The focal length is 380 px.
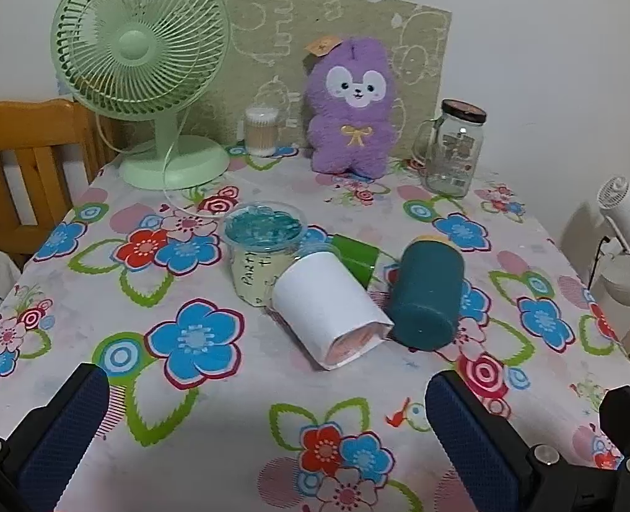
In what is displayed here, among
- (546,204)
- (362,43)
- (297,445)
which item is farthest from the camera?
(546,204)

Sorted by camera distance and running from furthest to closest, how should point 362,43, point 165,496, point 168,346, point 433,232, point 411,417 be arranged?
point 362,43, point 433,232, point 168,346, point 411,417, point 165,496

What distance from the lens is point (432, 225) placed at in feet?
1.634

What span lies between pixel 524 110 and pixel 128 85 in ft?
2.258

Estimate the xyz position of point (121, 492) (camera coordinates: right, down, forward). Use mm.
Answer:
(-122, 158, 192)

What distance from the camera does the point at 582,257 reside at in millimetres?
874

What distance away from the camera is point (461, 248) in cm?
46.3

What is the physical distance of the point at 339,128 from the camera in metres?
0.541

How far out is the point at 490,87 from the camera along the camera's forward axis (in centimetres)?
60.5

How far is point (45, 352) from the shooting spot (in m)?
0.265

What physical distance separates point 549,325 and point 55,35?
65.8cm

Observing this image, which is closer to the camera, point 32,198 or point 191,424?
point 191,424

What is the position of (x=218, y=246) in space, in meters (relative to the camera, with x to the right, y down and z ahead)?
(-0.106, -0.011, 0.412)

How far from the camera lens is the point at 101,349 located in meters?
0.282

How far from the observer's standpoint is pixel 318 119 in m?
0.555

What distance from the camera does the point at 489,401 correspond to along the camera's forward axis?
0.939 ft

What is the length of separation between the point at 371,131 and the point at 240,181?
208 millimetres

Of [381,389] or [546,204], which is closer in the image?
[381,389]

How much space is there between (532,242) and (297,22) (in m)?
0.491

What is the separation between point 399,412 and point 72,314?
0.303m

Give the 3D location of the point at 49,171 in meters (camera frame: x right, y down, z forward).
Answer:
(-0.506, -0.168, 0.593)

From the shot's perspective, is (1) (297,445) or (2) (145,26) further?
(2) (145,26)

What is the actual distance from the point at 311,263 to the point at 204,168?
0.310m
